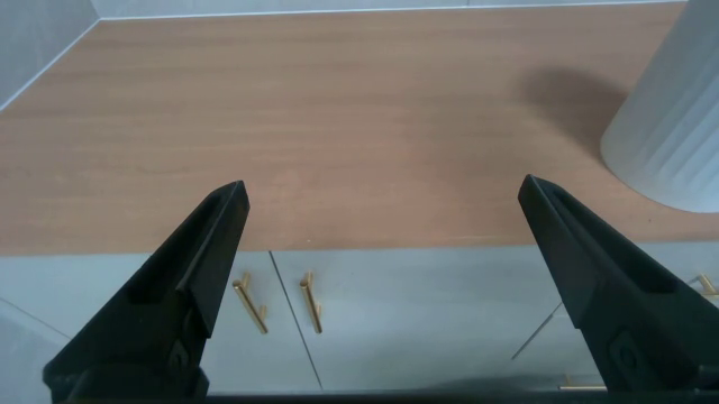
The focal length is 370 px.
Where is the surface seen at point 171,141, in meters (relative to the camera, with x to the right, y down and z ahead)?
(-0.243, -0.080, 0.466)

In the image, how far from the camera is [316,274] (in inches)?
16.18

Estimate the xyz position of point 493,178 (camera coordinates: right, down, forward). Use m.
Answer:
(0.153, -0.029, 0.413)

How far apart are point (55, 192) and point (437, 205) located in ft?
1.443

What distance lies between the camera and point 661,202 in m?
0.390

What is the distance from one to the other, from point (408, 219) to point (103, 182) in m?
0.359

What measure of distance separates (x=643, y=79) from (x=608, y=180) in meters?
0.119

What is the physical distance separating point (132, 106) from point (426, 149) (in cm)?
42.5

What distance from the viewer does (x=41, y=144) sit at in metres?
0.473

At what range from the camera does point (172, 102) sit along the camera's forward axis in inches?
20.53

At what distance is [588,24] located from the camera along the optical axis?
2.165 feet

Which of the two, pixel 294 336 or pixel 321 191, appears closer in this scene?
pixel 321 191

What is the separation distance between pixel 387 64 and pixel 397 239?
330mm

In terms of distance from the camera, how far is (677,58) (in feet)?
1.164

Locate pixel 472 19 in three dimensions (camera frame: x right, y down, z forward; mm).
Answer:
(211, -345, 674)

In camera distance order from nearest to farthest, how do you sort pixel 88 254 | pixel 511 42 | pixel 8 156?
1. pixel 88 254
2. pixel 8 156
3. pixel 511 42

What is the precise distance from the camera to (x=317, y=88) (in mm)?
535

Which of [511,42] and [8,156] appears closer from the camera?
[8,156]

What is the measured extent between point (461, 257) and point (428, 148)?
0.474ft

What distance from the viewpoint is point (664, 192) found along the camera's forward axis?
0.387 meters

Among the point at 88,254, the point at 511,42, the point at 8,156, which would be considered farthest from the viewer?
the point at 511,42

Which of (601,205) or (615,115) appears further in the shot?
(615,115)

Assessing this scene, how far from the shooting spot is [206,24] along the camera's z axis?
68.0 cm
